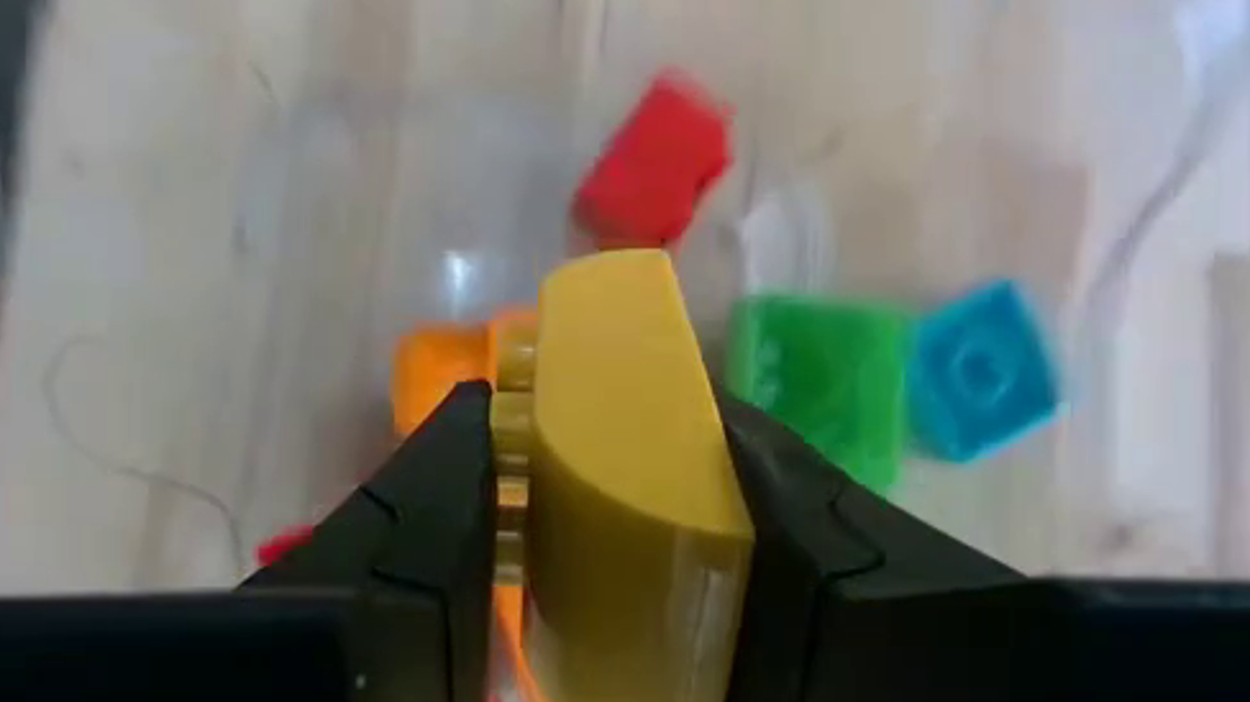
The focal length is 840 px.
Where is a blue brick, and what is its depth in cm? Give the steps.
Location: (979, 365)
Edge pixels: (938, 309), (1005, 444)
Size in pixels = √((1005 − 938)² + (444 − 309)²) = 151 px
Physical size ≈ 3.2 cm
Distance from the camera = focal length × physical size ÷ size in pixels = 840 × 3.2 ÷ 151 = 17.8 cm
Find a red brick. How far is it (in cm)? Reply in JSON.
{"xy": [651, 162], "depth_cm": 17.5}
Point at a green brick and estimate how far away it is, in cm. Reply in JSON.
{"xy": [815, 383], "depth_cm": 16.3}
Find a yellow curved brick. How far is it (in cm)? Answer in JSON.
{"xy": [626, 457], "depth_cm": 8.2}
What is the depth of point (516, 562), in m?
0.091
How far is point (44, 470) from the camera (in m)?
0.201
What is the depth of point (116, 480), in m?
0.201
